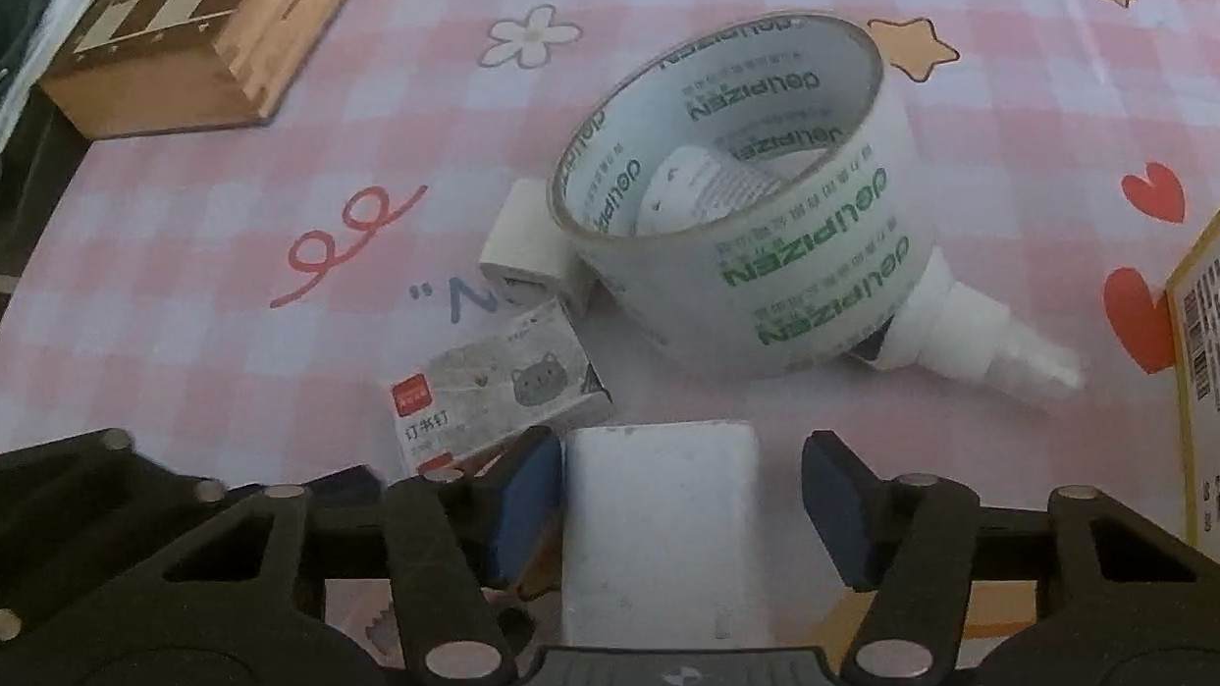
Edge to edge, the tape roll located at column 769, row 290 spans 72 millimetres.
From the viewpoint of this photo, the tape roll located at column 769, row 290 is 143 millimetres away.
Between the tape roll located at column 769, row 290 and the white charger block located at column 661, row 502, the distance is 50 millimetres.
